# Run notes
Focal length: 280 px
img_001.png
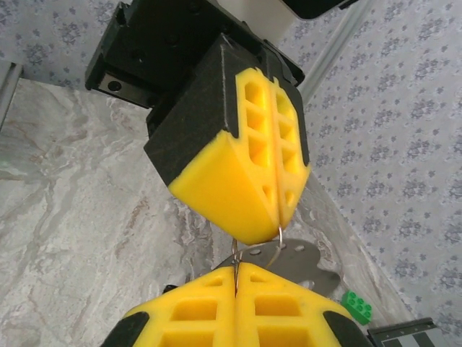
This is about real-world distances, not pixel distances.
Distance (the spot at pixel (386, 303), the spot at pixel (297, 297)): 0.60m
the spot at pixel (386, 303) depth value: 0.55m
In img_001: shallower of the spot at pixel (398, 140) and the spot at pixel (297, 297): The spot at pixel (297, 297)
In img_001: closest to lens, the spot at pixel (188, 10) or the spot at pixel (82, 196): The spot at pixel (188, 10)
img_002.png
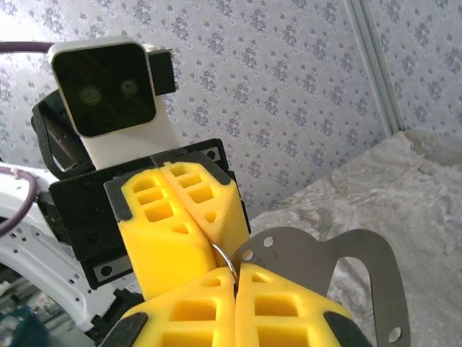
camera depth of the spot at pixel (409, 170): 0.60m
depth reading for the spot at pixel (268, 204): 0.81m
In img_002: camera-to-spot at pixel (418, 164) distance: 0.60m
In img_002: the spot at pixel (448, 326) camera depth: 0.33m
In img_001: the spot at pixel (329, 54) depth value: 0.81m
